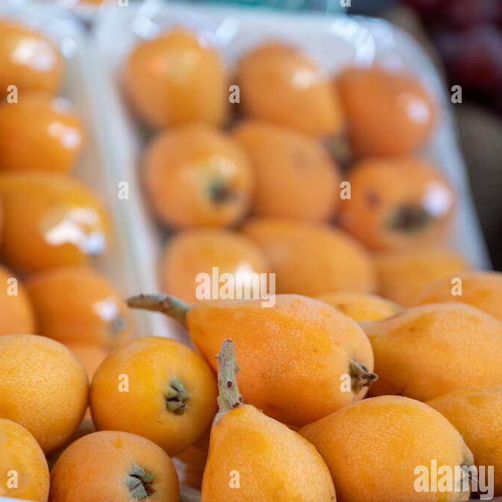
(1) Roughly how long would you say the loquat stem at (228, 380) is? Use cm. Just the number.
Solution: 2.0
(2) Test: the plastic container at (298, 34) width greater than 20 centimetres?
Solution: Nope
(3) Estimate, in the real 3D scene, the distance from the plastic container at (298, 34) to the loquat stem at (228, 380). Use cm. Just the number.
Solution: 32.1
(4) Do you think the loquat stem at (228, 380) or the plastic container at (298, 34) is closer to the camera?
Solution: loquat stem
